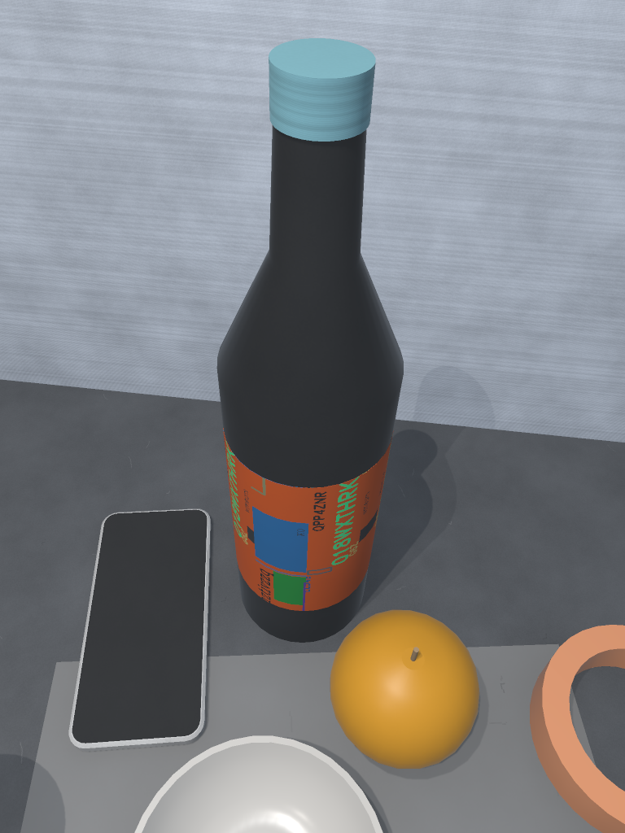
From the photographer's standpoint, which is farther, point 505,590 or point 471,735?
point 505,590

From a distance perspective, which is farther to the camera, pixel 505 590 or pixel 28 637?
pixel 505 590

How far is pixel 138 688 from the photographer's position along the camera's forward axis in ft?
1.164

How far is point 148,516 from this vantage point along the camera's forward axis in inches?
16.83

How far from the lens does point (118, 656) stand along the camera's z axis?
0.366 meters

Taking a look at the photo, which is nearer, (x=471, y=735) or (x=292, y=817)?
(x=292, y=817)

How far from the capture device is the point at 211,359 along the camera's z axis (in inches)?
22.60

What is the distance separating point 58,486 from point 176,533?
3.78 inches

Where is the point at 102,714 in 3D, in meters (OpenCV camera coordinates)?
(-0.109, 0.155, 0.345)

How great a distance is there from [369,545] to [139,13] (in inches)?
12.78

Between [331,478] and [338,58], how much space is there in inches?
5.93

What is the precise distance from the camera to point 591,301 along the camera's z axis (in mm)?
488

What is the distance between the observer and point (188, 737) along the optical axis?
1.114 feet

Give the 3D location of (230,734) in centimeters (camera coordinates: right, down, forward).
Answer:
(-4.3, 16.6, 34.8)

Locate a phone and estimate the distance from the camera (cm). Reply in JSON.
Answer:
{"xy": [146, 634], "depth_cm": 37.5}

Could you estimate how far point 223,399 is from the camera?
0.267 m

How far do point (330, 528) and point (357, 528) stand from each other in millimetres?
18

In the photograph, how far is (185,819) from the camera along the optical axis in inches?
12.20
